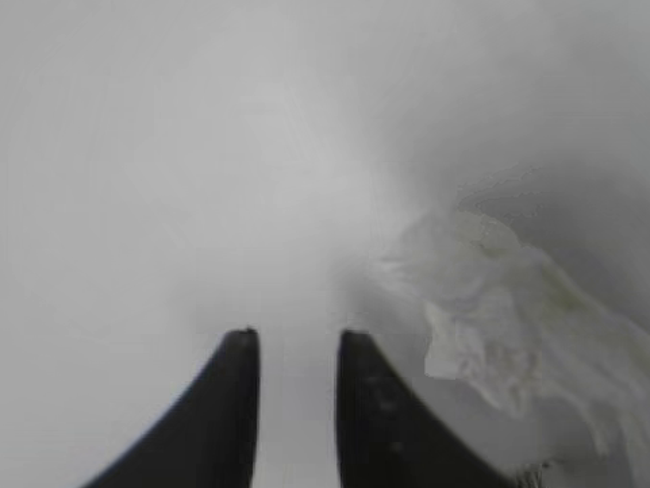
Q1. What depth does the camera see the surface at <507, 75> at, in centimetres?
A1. 17.4

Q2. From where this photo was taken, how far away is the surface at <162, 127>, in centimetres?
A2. 19.1

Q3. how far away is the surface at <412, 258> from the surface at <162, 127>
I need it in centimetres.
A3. 8.5

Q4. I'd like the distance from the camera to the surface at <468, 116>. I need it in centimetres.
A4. 17.7

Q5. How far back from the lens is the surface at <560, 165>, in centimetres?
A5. 17.5

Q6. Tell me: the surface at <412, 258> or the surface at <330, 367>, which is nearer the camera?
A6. surface at <412, 258>

